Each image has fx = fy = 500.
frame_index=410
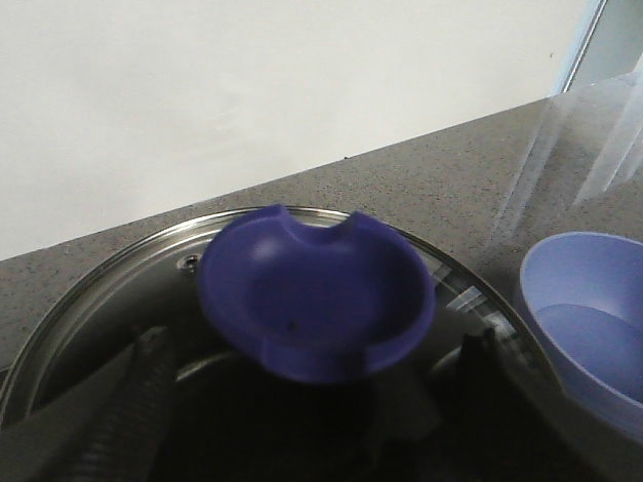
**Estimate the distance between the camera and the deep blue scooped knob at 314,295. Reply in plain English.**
The estimated depth of the deep blue scooped knob at 314,295 from the camera is 14cm.

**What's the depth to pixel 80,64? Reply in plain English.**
Seen from the camera, pixel 80,64 lies at a depth of 32cm.

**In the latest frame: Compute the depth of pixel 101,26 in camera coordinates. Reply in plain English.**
The camera is separated from pixel 101,26 by 32cm.

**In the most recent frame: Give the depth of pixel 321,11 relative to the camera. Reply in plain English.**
In camera coordinates, pixel 321,11 has a depth of 41cm.

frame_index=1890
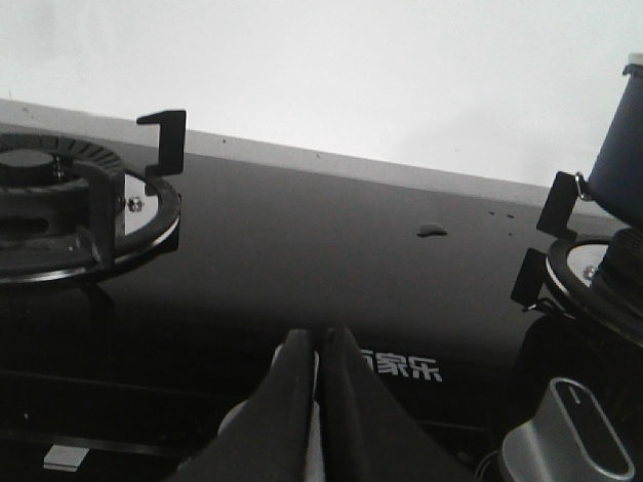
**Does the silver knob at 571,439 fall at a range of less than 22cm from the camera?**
Yes.

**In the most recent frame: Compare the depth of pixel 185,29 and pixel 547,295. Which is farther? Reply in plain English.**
Comparing pixel 547,295 and pixel 185,29, the more distant object is pixel 185,29.

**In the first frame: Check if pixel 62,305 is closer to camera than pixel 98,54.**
Yes.

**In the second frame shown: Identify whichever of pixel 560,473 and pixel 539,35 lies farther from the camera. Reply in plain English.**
Of the two, pixel 560,473 and pixel 539,35, the farther is pixel 539,35.

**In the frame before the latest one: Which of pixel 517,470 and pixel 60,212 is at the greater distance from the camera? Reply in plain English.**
As for pixel 517,470 and pixel 60,212, the farther away is pixel 60,212.

